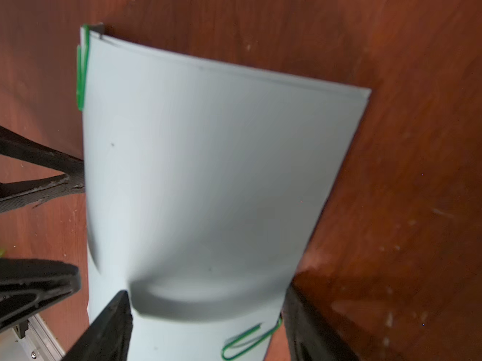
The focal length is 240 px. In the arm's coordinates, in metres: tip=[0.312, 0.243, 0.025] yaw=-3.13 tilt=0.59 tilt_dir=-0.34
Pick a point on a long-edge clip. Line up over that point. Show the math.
Long-edge clip: at (250, 342)
Where the gripper would land: (219, 293)
Offset right in the picture ≈ 0.012 m
Offset up in the picture ≈ -0.023 m
Picture right, in the arm's axes = (cos(yaw), sin(yaw)) = (cos(-3.13), sin(-3.13)) = (-1.000, -0.012)
Picture up, in the arm's axes = (-sin(yaw), cos(yaw)) = (0.012, -1.000)
Move = offset right × picture right + offset up × picture up = 0.012 × (-1.000, -0.012) + (-0.023) × (0.012, -1.000) = (-0.012, 0.023) m
Goal = tip + move = (0.312, 0.243) + (-0.012, 0.023) = (0.300, 0.266) m
Distance to move = √((-0.012)² + 0.023²) = 0.026 m
Lined up before the move (within 0.02 m)? 0.026 ≥ 0.02, so no
